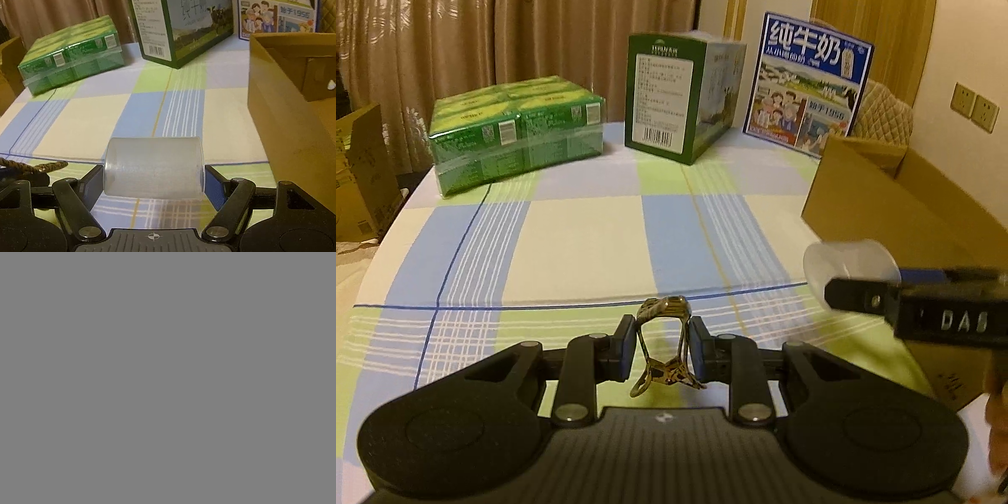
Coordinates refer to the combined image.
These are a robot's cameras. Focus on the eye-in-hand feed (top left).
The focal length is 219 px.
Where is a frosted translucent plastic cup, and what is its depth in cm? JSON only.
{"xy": [154, 167], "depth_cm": 13.4}
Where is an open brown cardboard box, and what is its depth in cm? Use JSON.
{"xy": [296, 114], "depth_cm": 15.9}
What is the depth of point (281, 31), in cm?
44.6
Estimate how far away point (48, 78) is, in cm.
49.7
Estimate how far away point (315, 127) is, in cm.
12.8
